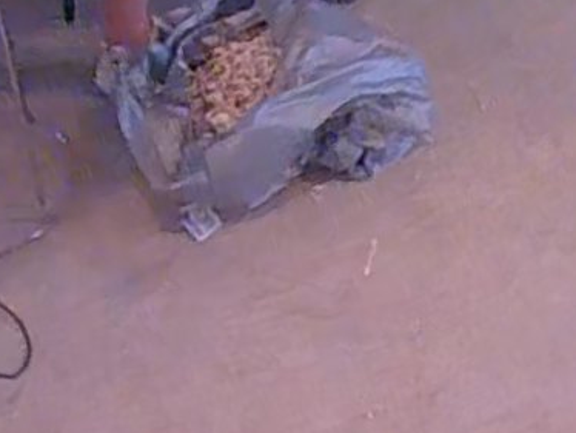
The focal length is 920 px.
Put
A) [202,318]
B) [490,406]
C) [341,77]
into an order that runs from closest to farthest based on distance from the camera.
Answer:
[490,406], [202,318], [341,77]

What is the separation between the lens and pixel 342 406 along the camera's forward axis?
3.792ft

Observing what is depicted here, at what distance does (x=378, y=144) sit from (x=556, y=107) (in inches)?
13.73

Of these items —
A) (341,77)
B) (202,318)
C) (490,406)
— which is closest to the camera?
(490,406)

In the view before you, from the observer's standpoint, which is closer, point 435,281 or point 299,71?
point 435,281

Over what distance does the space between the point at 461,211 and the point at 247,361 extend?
1.340 feet

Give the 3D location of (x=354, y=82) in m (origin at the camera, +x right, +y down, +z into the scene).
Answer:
(0.105, -0.211, 1.443)

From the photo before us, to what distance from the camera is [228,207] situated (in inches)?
54.02

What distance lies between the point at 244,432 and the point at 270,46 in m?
0.652

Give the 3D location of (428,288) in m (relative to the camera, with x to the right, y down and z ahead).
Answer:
(0.194, 0.099, 1.287)

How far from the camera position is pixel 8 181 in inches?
54.56

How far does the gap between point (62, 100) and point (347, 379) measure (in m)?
0.708

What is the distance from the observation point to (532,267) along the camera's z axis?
1.332 metres

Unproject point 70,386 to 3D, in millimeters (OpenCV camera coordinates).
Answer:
(-282, 219, 1193)

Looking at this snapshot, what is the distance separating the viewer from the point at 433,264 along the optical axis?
132.3 cm

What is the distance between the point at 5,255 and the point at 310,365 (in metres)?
0.470

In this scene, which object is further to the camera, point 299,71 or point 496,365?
point 299,71

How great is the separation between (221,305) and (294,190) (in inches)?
9.04

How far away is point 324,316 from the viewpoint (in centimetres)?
126.0

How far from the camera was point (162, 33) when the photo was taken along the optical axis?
1.562 meters

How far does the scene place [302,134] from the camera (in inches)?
53.52

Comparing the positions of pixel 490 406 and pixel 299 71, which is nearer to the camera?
pixel 490 406

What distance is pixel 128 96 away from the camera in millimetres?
1465
